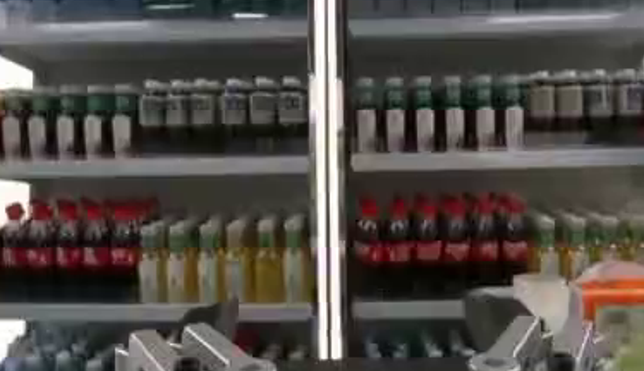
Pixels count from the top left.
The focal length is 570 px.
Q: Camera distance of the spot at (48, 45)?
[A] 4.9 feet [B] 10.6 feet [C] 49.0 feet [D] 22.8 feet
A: [A]
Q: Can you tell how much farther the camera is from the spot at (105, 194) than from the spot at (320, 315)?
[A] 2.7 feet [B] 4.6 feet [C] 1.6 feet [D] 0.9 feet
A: [C]
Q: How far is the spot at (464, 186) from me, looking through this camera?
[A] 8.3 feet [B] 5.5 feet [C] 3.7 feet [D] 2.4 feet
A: [B]
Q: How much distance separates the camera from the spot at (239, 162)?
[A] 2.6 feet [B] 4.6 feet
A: [B]
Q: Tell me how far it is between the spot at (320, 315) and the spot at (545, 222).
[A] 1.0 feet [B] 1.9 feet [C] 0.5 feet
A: [B]
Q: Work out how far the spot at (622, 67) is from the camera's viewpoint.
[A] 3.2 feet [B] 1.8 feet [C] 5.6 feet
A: [C]
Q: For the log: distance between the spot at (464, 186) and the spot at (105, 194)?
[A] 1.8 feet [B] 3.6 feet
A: [B]
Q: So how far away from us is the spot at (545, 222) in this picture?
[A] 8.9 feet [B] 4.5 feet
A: [B]
